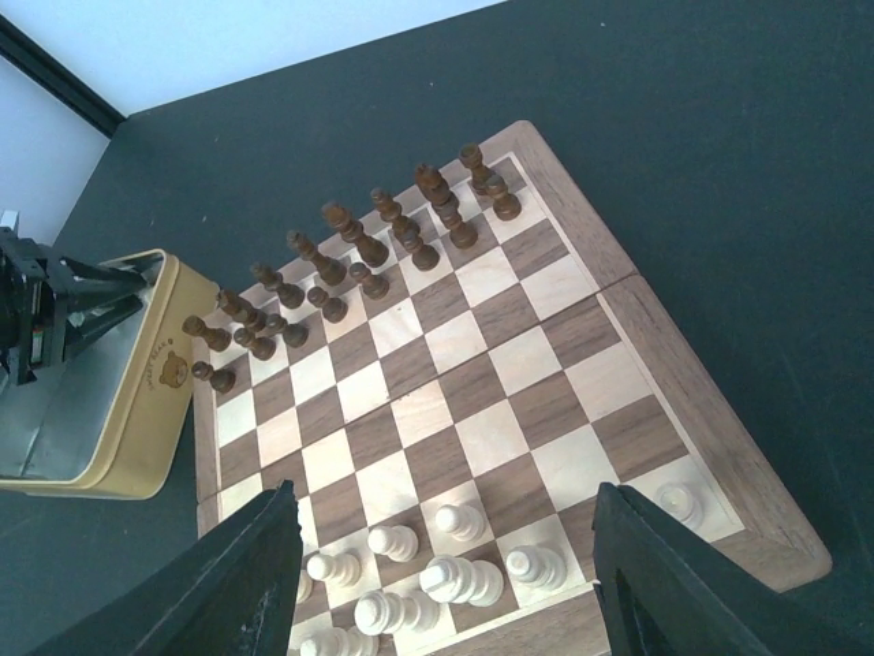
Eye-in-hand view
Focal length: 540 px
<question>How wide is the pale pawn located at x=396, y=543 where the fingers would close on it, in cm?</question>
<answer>1.7</answer>
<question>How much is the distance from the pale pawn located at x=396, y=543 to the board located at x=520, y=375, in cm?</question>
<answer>9.9</answer>
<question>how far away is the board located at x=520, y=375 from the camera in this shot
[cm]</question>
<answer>26.8</answer>
